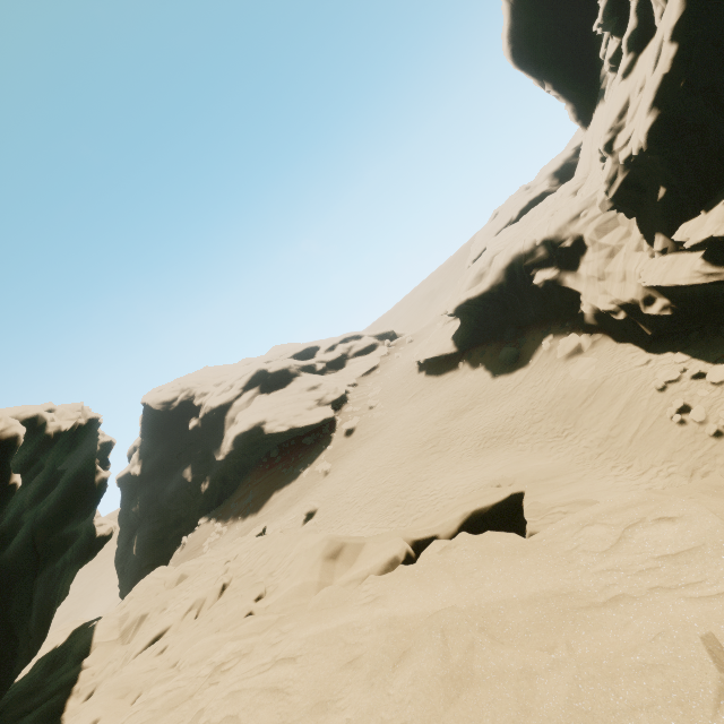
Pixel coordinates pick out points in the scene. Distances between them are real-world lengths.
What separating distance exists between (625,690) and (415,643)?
1.59 meters

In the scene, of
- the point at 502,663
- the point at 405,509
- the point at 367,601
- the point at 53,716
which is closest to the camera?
the point at 502,663

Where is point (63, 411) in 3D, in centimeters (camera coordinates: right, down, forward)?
(-1129, 186, 1371)

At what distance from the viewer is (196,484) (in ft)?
155

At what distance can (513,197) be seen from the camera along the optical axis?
44.1 meters

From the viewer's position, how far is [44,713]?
38.5 feet

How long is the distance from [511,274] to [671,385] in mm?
15006

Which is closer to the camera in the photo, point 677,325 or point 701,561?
point 701,561

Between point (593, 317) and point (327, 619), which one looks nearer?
point (327, 619)

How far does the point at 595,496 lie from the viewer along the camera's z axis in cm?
1386

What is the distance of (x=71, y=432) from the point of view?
1336 centimetres

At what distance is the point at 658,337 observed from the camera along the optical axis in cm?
1814

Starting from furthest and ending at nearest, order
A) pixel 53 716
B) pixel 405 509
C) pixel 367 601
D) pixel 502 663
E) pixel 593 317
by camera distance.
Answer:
pixel 593 317 > pixel 405 509 > pixel 53 716 > pixel 367 601 > pixel 502 663

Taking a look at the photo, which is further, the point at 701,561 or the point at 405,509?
the point at 405,509

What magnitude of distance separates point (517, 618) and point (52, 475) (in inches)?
644

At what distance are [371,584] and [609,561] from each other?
106 inches

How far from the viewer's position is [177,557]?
1620 inches

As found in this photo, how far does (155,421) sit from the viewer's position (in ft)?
184

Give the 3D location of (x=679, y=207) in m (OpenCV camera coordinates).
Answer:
(12.16, -5.92, 13.88)

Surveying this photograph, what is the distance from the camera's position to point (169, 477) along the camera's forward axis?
5081cm

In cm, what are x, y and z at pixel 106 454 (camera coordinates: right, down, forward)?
(-1393, 503, 1977)

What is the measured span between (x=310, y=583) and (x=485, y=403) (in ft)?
67.4

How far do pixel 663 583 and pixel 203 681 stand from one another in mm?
5701
